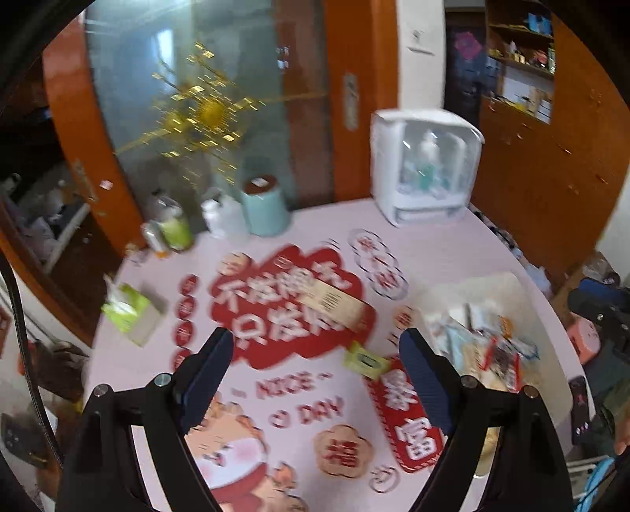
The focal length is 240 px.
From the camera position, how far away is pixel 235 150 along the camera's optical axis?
561 millimetres

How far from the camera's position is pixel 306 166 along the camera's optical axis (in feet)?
2.145

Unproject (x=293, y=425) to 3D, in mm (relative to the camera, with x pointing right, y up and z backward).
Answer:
(-31, -245, -317)

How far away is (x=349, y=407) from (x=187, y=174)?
2.188 ft

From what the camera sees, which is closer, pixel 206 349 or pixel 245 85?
pixel 206 349

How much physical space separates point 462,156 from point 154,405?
661 mm

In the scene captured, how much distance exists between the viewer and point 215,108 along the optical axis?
0.463 meters

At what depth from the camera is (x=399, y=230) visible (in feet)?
1.993

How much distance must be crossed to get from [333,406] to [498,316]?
1.187ft

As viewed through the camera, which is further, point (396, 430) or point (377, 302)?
point (377, 302)

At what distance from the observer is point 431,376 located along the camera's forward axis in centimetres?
7.9

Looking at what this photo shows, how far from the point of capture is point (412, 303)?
17.88 inches

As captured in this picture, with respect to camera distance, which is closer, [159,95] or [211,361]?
[211,361]

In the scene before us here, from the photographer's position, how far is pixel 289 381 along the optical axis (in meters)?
0.371

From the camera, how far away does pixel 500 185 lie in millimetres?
1499

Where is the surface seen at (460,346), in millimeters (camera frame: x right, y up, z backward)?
(218, -118, -300)

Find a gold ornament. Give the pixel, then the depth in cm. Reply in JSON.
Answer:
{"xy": [209, 110], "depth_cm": 46.2}

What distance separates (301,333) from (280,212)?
0.315 m
